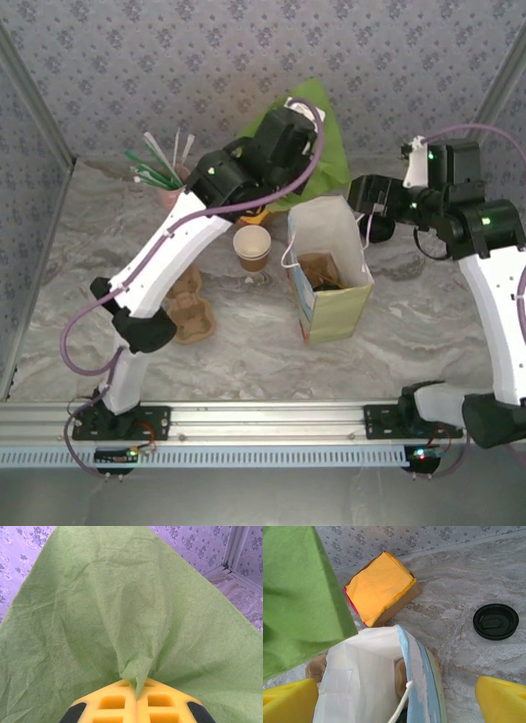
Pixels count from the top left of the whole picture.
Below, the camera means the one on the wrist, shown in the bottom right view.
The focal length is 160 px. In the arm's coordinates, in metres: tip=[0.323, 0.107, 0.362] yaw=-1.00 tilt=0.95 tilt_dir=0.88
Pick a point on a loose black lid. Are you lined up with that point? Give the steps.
Loose black lid: pixel (495, 621)
Going straight down, the gripper lands at: (454, 694)
Gap right in the picture: about 0.123 m
Gap up in the picture: about 0.156 m
Picture right, in the arm's axes = (cos(yaw), sin(yaw)) = (cos(-1.00), sin(-1.00)) = (0.540, -0.841)
Picture up, in the arm's axes = (-sin(yaw), cos(yaw)) = (0.841, 0.540)
Move = gap right * picture right + gap up * picture up = 0.123 * (0.540, -0.841) + 0.156 * (0.841, 0.540) = (0.198, -0.019) m
Goal = tip + move = (0.323, 0.107) + (0.198, -0.019) = (0.521, 0.088) m
Distance to move = sqrt(0.198^2 + (-0.019)^2) = 0.199 m
Lined up (within 0.02 m)? 0.199 >= 0.02, so no
